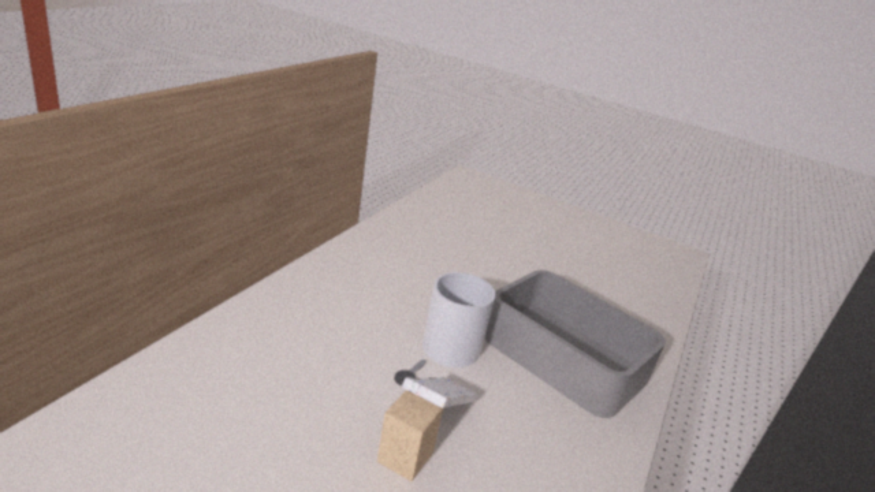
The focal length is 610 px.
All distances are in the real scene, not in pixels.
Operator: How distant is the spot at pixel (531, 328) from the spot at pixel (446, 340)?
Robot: approximately 10.5 centimetres
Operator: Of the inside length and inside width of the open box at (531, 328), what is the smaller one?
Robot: approximately 11.6 centimetres
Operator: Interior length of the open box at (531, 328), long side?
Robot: approximately 18.4 centimetres
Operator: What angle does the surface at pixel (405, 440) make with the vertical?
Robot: approximately 0°
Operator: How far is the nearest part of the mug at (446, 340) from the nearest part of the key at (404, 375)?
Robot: approximately 1.0 centimetres
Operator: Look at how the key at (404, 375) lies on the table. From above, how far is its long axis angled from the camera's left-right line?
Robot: approximately 48°
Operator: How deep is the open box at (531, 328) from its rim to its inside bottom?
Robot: approximately 5.8 centimetres
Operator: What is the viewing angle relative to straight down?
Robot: approximately 61°
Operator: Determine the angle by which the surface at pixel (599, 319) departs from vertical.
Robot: approximately 0°
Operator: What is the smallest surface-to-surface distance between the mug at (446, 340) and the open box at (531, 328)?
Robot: approximately 1.5 centimetres
